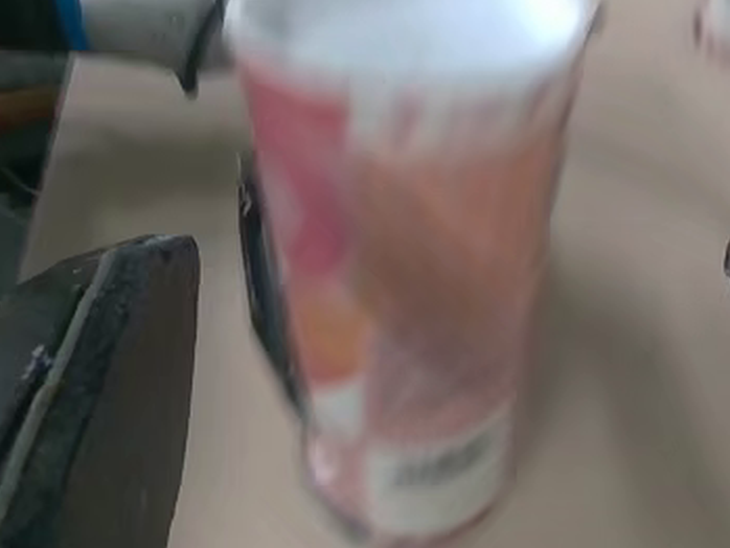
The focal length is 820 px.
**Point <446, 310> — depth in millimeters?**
Approximately 166 millimetres.

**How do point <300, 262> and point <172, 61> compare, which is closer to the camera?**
That's point <300, 262>.

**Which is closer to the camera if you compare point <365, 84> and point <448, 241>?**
It's point <365, 84>.

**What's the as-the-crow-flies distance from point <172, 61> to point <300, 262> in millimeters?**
177 millimetres

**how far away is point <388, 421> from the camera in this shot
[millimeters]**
Point <388, 421> sits about 188 millimetres away.

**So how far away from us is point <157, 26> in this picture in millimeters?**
Roughly 301 millimetres from the viewpoint.

